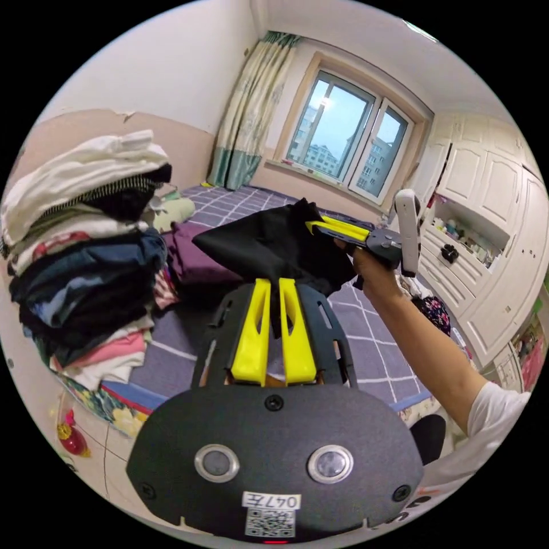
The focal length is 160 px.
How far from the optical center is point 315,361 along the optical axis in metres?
0.065

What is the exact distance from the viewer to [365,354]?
0.437 m

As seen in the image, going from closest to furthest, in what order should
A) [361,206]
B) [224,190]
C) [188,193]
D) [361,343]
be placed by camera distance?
[361,343] → [188,193] → [224,190] → [361,206]

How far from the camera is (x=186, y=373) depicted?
0.823ft

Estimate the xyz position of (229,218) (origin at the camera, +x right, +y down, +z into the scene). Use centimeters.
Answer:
(-27.4, -34.9, 88.3)

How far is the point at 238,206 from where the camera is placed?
1.098 metres

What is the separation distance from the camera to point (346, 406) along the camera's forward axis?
43 mm

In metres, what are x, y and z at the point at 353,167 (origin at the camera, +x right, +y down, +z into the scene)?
(0.996, -1.405, 1.631)

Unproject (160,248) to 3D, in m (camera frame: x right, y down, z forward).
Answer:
(-0.182, -0.046, 0.214)

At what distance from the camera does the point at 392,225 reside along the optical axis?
1661 millimetres

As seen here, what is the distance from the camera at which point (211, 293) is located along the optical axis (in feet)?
1.142

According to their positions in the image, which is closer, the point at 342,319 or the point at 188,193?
the point at 342,319

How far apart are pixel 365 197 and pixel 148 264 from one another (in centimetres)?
232.5

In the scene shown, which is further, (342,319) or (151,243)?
(342,319)

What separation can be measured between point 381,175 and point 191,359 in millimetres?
2593

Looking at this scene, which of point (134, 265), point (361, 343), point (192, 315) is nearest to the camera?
point (134, 265)

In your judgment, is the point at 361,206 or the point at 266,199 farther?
the point at 361,206

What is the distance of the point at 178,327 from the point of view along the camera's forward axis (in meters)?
0.319

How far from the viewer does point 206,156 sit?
1.196m

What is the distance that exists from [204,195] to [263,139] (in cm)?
92.2

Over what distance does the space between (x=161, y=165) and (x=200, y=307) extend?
32.5 centimetres

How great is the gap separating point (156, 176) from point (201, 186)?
4.805ft

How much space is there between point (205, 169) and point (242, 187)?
453mm
